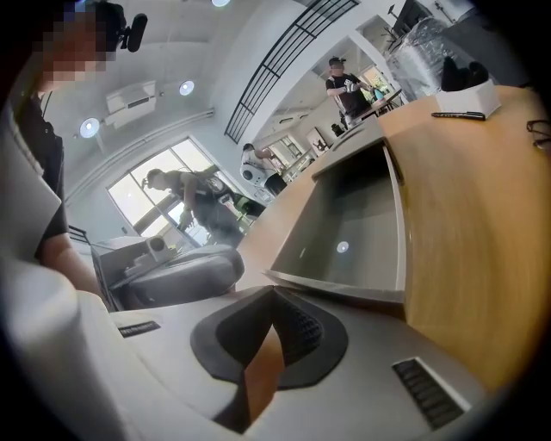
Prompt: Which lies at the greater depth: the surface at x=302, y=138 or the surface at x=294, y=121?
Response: The surface at x=302, y=138.

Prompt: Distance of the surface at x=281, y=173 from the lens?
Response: 2.61m.

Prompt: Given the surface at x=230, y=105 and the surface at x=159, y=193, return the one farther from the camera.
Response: The surface at x=230, y=105.

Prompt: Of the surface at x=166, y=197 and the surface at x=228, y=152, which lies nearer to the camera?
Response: The surface at x=166, y=197.

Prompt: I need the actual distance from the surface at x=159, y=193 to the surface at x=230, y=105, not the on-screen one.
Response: 4.48m.

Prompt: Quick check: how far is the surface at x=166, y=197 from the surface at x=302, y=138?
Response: 9.16m.

